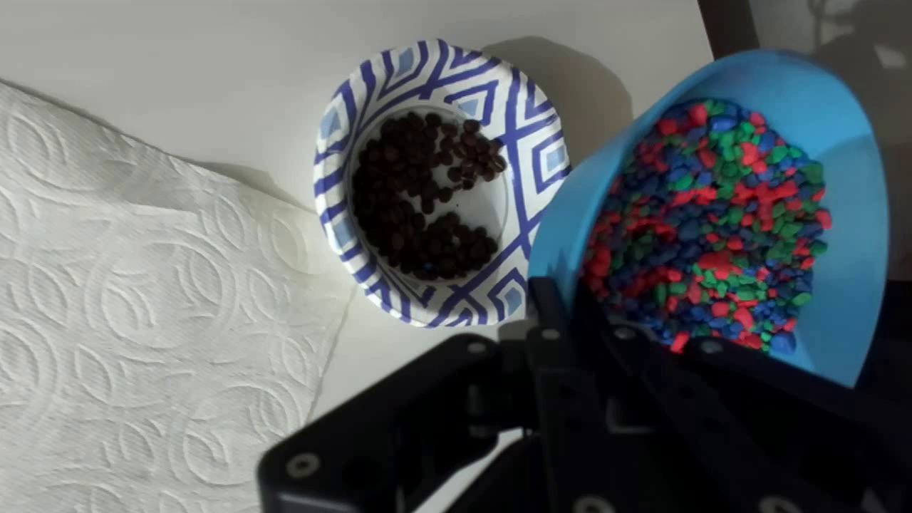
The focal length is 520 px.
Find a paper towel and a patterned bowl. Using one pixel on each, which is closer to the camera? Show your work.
Paper towel: at (175, 282), depth ≈ 23.2 cm
Patterned bowl: at (425, 77), depth ≈ 26.9 cm
Depths: 23.2 < 26.9
Closer: paper towel
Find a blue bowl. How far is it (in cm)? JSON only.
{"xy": [764, 79], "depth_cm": 19.8}
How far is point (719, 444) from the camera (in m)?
0.083
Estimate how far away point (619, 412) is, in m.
0.113
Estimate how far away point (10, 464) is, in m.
0.205
